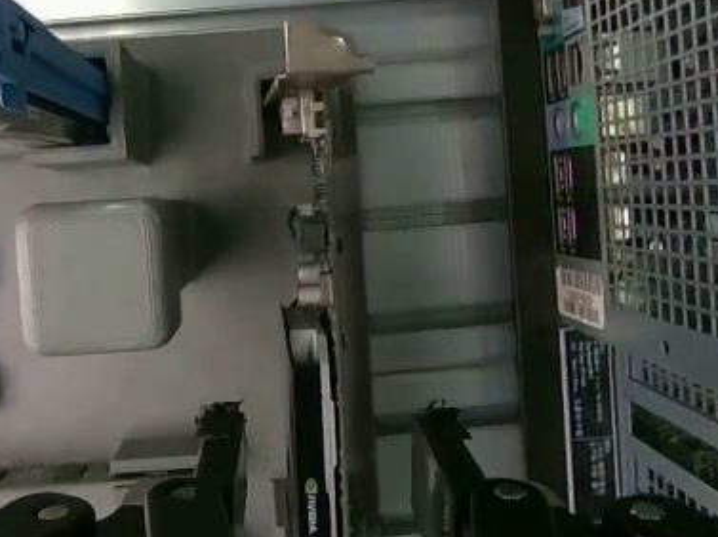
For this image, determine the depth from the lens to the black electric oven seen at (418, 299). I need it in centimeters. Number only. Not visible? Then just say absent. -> absent
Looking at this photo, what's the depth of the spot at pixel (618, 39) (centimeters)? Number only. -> 21.8
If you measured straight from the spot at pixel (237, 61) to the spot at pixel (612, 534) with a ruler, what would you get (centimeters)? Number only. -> 21.7
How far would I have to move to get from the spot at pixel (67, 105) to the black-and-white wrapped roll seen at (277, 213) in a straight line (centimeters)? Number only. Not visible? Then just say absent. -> absent
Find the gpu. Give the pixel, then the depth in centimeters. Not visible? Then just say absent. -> (319, 490), 21.4 cm
